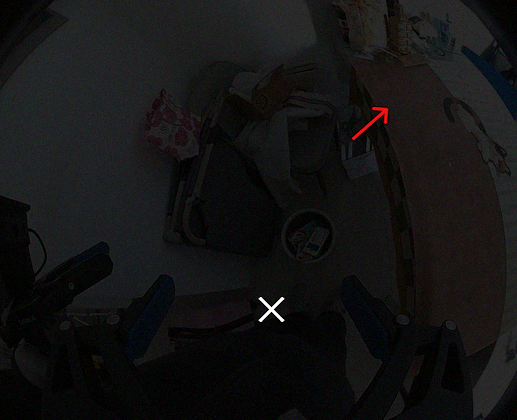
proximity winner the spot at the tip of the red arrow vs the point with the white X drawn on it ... The spot at the tip of the red arrow
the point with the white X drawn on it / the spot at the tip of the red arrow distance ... 112.6 centimeters
